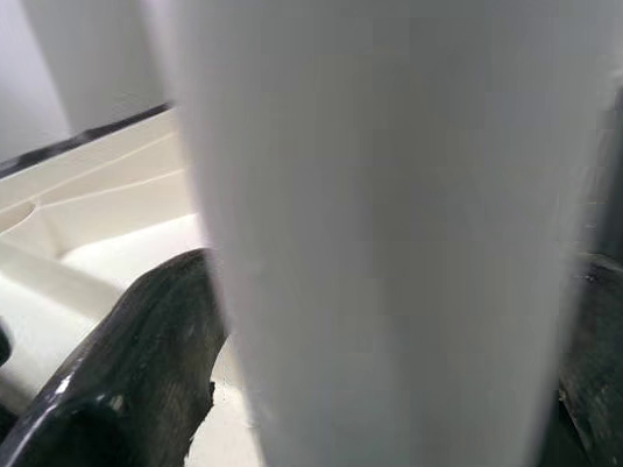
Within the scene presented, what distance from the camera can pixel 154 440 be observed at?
64 mm

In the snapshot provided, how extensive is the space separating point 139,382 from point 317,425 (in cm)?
2.3

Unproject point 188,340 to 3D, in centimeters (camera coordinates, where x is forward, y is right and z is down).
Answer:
(7.2, -1.8, 1.6)

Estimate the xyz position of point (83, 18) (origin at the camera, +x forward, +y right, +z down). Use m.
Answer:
(0.843, -0.405, -0.383)

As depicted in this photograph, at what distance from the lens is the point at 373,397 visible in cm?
5.7

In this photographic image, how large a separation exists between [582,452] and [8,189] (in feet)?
0.973

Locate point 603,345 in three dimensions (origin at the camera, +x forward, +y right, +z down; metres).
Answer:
(0.064, 0.041, 0.016)

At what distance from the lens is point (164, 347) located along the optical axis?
0.067 meters

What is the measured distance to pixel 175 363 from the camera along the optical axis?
7.0cm

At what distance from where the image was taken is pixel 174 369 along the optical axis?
69 millimetres

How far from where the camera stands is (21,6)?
2.580 ft

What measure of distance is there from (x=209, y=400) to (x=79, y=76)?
94.4 centimetres

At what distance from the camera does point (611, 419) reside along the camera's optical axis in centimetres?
6.2

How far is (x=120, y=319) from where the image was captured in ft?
0.203

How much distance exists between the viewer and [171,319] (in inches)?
2.68
